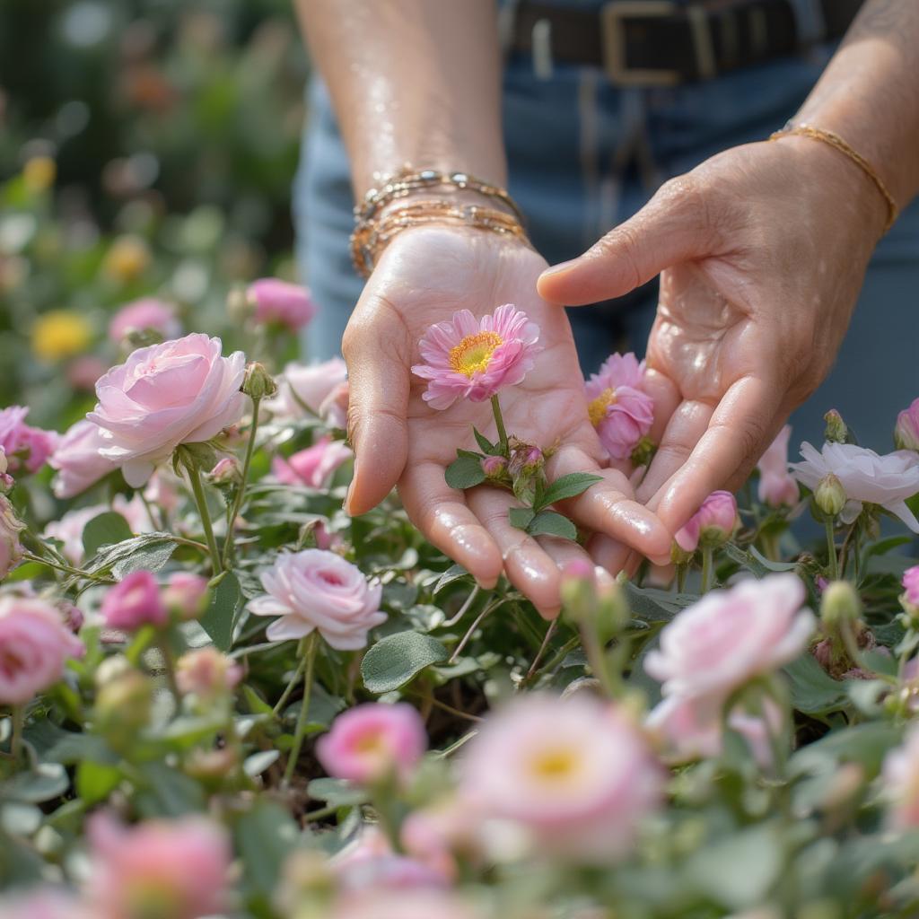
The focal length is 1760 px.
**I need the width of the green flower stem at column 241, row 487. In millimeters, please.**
3 mm

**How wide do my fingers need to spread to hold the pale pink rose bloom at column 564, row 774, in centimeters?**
4.9 cm

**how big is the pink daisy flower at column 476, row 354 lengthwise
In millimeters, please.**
48 mm

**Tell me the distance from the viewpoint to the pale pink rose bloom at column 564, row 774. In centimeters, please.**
43.5 cm

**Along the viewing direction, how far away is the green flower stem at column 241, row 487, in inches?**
25.8 in

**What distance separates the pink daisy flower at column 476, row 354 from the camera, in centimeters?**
66.6 cm

